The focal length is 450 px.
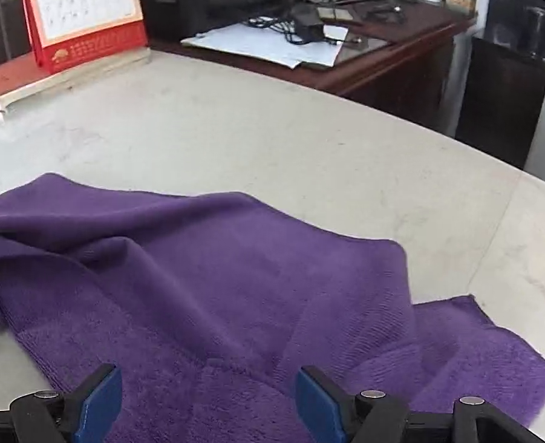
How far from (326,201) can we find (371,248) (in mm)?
82

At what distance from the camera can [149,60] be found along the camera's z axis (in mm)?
709

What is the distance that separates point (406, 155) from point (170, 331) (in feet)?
1.031

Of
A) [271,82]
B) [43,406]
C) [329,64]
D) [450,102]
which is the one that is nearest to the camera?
[43,406]

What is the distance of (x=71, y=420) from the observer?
77 mm

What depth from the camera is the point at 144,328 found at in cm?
26.5

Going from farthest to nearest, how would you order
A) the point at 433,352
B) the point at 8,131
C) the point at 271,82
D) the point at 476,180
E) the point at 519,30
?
the point at 519,30 → the point at 271,82 → the point at 8,131 → the point at 476,180 → the point at 433,352

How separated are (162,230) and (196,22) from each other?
666mm

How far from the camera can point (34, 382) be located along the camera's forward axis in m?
0.230

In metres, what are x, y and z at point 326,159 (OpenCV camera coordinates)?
(0.054, -0.062, 0.444)

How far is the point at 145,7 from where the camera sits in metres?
0.864

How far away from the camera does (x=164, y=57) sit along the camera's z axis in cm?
71.6

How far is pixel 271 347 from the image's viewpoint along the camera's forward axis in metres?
0.257

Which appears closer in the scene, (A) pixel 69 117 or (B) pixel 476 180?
(B) pixel 476 180

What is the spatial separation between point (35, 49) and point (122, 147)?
0.300 metres

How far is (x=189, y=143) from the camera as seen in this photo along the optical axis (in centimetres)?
46.4

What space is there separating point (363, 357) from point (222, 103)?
1.304 ft

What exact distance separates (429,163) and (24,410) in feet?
1.453

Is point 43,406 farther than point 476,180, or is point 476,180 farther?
point 476,180

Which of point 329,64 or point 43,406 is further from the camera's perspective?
point 329,64

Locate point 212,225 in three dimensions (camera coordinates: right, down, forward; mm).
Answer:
(-46, 3, 348)

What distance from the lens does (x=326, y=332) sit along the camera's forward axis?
0.827 feet

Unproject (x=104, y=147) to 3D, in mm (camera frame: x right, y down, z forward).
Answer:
(-179, -82, 460)
